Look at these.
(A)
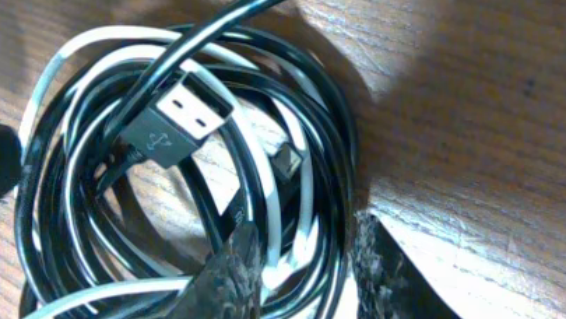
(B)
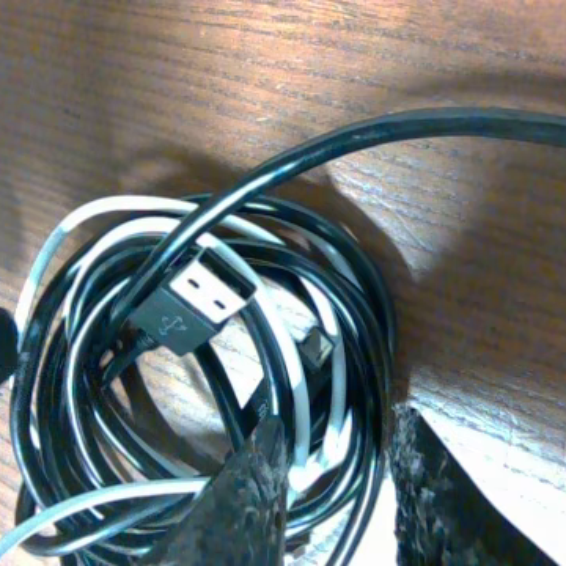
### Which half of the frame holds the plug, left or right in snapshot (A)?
left

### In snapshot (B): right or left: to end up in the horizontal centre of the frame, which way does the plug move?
right

